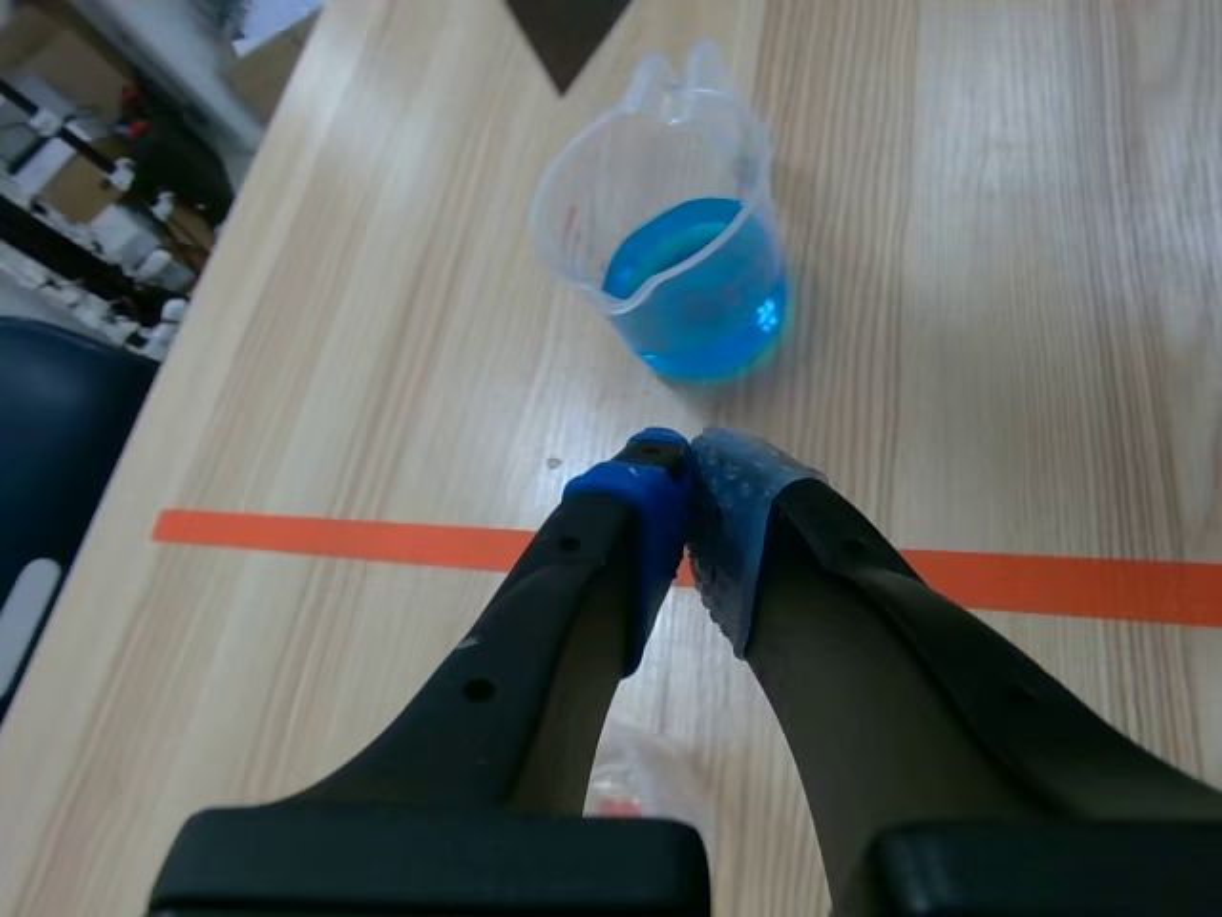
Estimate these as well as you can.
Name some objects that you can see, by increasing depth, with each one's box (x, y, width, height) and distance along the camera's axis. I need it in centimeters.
1. clear plastic bag: [584, 720, 128, 132]; 27.1 cm
2. clear plastic beaker: [529, 42, 258, 336]; 33.3 cm
3. dark blue chair: [0, 317, 158, 403]; 54.4 cm
4. cardboard box: [40, 138, 84, 86]; 182.1 cm
5. cardboard box: [0, 0, 134, 120]; 185.1 cm
6. cardboard box: [223, 13, 96, 109]; 197.1 cm

